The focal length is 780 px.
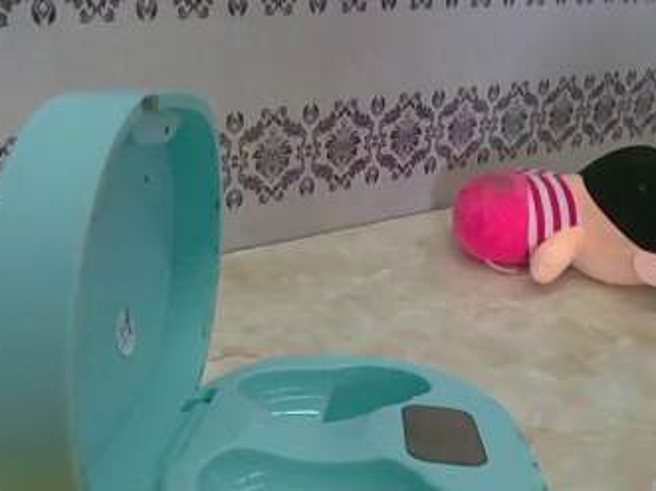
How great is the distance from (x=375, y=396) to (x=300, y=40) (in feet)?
1.51

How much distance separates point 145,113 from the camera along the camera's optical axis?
7.4 centimetres

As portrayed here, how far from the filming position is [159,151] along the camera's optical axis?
0.09 meters

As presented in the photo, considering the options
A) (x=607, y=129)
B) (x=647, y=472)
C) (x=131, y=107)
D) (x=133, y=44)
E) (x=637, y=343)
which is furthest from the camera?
(x=607, y=129)

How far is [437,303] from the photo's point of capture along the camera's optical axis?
0.53 metres

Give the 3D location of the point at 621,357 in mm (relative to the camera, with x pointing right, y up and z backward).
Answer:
(186, -71, -490)

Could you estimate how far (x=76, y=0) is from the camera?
0.45m

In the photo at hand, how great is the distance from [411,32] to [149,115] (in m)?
0.53

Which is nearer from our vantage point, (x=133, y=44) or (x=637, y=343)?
(x=133, y=44)

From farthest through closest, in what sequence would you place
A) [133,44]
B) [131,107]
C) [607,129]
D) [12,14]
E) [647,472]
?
[607,129], [133,44], [12,14], [647,472], [131,107]

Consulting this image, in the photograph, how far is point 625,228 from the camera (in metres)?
0.54

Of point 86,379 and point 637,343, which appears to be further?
point 637,343

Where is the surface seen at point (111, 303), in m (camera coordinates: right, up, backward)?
(-0.022, -0.006, -0.081)

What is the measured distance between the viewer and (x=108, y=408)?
7.8cm

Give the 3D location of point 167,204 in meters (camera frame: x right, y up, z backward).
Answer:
(-0.020, 0.005, -0.098)

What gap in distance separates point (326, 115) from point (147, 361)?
1.610 feet

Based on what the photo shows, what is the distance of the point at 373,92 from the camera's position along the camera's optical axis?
587 millimetres

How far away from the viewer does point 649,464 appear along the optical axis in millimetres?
402

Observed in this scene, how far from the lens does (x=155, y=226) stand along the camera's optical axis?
0.10 m

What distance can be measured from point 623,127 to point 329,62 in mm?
362

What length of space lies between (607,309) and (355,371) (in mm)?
478

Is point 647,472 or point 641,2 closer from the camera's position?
point 647,472

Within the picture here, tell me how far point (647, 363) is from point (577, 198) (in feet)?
0.43
